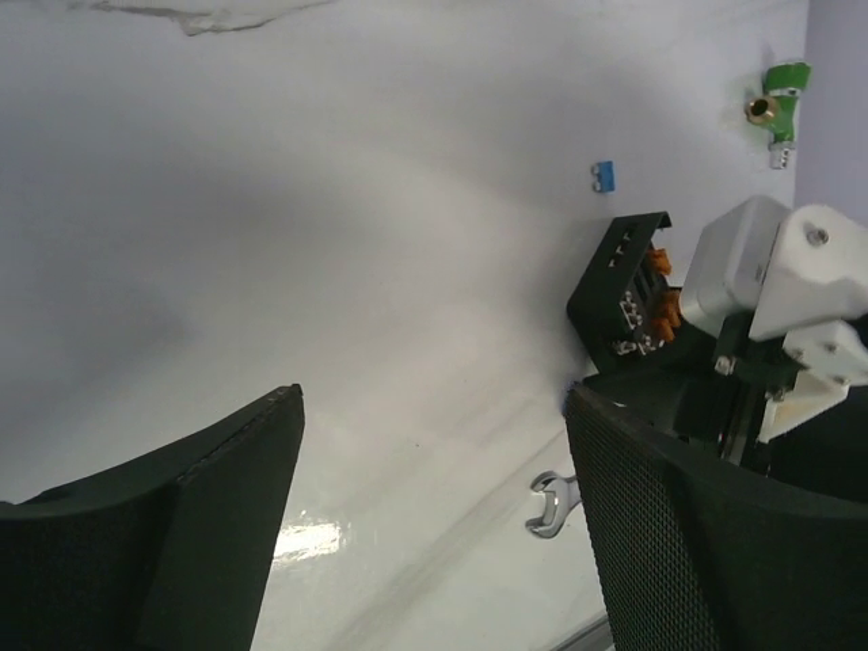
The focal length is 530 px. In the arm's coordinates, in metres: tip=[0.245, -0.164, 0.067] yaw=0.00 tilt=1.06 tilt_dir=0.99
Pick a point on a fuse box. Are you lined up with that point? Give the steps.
Fuse box: pixel (617, 278)
Spot straight below the gripper: (300, 370)
Gap right in the picture ~ 0.188 m
Gap up in the picture ~ 0.036 m
Picture right, in the arm's axes = (cos(yaw), sin(yaw)) = (cos(0.00), sin(0.00)) = (1.000, 0.000)
Picture up, in the arm's axes = (-sin(yaw), cos(yaw)) = (0.000, 1.000)
Move = gap right * picture right + gap up * picture up = 0.188 * (1.000, 0.000) + 0.036 * (0.000, 1.000) = (0.188, 0.036) m
Target = tip + move = (0.245, -0.164) + (0.188, 0.036) = (0.433, -0.128) m
Length of the move = sqrt(0.188**2 + 0.036**2) = 0.191 m
Lined up (within 0.02 m)? 0.191 >= 0.02, so no
